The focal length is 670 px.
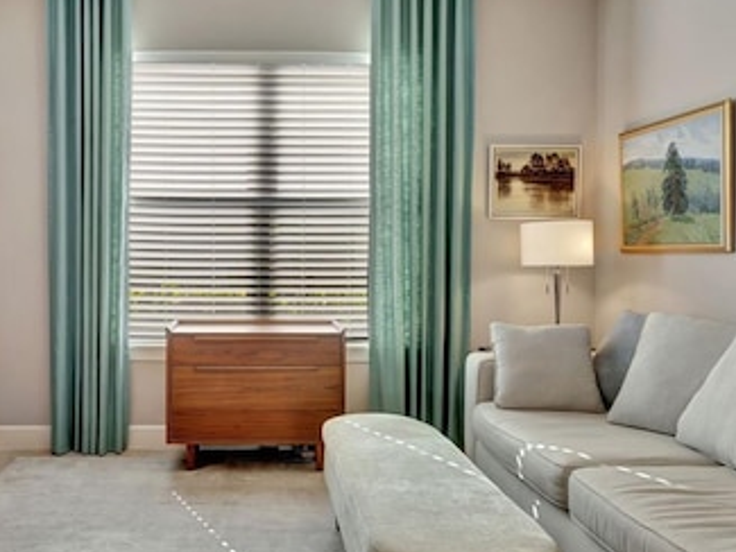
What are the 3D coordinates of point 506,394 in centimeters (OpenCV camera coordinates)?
(62, 56, 335)

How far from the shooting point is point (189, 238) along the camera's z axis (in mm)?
4036

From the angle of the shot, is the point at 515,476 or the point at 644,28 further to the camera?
the point at 644,28

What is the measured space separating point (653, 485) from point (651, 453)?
354 mm

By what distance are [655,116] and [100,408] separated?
3480mm

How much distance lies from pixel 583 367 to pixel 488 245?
44.9 inches

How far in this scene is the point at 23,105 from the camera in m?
3.76

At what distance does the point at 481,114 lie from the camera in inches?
169

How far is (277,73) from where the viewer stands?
161 inches

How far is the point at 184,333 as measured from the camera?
11.6ft

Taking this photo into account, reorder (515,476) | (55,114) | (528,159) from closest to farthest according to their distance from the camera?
(515,476)
(55,114)
(528,159)

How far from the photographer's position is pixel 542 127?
4.37 m

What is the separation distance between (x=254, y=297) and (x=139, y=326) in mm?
741

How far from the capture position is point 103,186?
3739 millimetres

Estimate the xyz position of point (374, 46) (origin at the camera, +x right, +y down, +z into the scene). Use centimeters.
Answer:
(1, -136, 403)

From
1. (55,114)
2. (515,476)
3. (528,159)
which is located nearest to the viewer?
(515,476)

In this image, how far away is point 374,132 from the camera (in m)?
4.05

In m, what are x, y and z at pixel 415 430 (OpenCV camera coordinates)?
(0.17, 0.64, 2.85)

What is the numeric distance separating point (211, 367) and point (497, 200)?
2020 millimetres

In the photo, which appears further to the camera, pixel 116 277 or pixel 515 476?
pixel 116 277

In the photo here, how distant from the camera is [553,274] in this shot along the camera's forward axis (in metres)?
4.28

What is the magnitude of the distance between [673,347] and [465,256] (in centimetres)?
135

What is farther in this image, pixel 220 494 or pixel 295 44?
pixel 295 44
